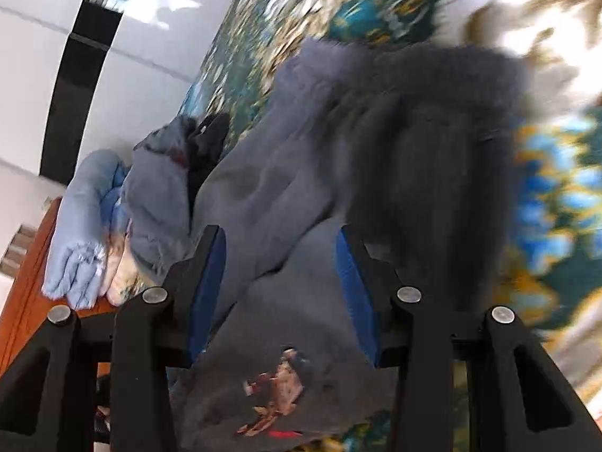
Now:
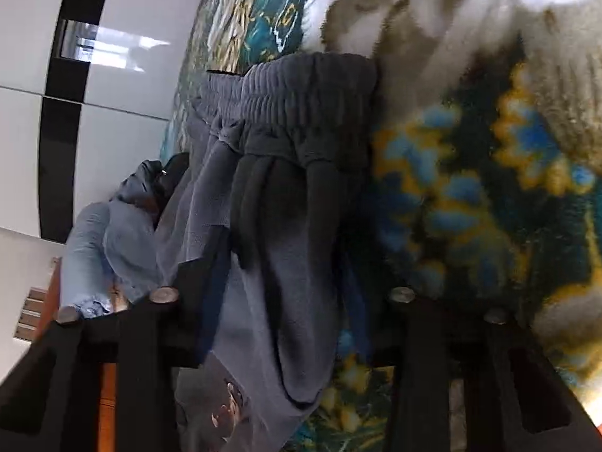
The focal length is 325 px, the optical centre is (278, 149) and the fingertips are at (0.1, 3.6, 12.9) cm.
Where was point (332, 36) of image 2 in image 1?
[478, 37]
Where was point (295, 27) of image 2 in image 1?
[424, 18]
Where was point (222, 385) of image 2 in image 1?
[275, 352]
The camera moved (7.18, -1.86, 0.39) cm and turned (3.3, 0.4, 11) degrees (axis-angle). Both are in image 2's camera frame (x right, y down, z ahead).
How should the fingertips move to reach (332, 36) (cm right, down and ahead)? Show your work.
Same point in image 1: (478, 37)
Lens distortion: too large to triangulate
Depth ≈ 15.3 cm
Right of the camera ≈ 2.7 cm
Down from the camera ≈ -5.6 cm
From the fingertips = (right, down, depth) − fingertips = (2.7, -5.6, 15.3) − (0.1, 3.6, 12.9) = (2.6, -9.2, 2.4) cm
Between the fingers? no
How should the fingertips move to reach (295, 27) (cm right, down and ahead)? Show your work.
Same point in image 1: (424, 18)
Lens distortion: too large to triangulate
Depth ≈ 20.0 cm
Right of the camera ≈ 1.1 cm
Down from the camera ≈ -7.9 cm
From the fingertips = (right, down, depth) − fingertips = (1.1, -7.9, 20.0) − (0.1, 3.6, 12.9) = (1.0, -11.5, 7.1) cm
Between the fingers? no
